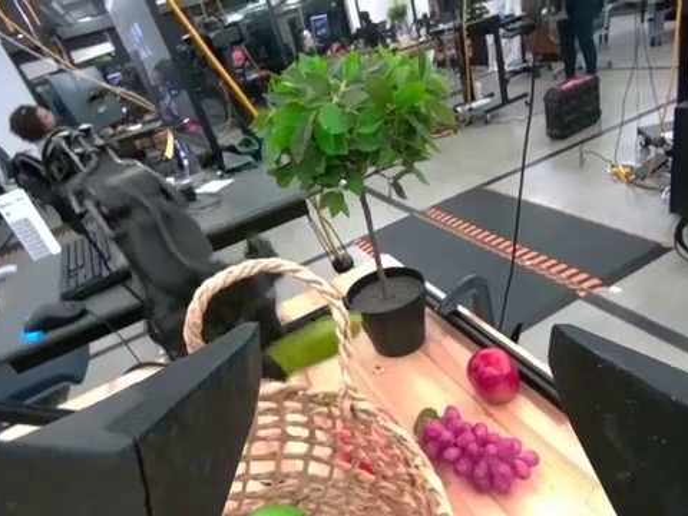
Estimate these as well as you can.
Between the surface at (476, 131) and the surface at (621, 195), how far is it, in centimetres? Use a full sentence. Between the surface at (621, 195) and the surface at (476, 131), the distance is 225.0 cm.
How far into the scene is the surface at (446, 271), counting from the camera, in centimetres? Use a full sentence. The camera sees the surface at (446, 271) at a depth of 245.1 cm.
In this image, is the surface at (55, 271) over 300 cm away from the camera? no
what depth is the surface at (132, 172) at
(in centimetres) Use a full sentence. The surface at (132, 172) is at a depth of 51.1 cm.
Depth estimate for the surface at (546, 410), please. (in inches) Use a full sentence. Along the camera's viewing axis, the surface at (546, 410) is 21.1 in out.
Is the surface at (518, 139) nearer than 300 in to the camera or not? yes
